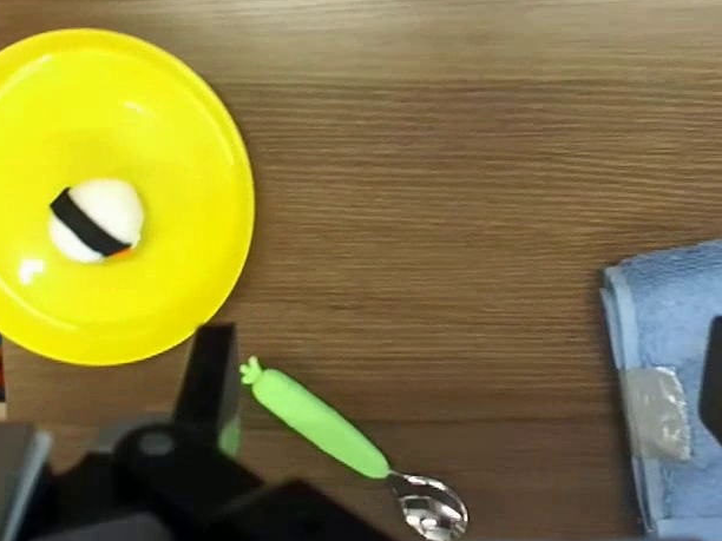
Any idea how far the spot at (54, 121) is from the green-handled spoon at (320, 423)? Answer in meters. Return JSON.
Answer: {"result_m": 0.223}
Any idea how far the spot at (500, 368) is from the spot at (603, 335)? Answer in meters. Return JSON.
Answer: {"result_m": 0.057}
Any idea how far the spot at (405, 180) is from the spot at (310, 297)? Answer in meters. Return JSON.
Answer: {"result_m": 0.084}
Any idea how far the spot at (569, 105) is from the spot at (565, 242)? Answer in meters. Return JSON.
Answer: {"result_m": 0.072}
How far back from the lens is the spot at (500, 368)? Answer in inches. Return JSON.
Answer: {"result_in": 18.9}
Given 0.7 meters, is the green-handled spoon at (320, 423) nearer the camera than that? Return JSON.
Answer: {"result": true}
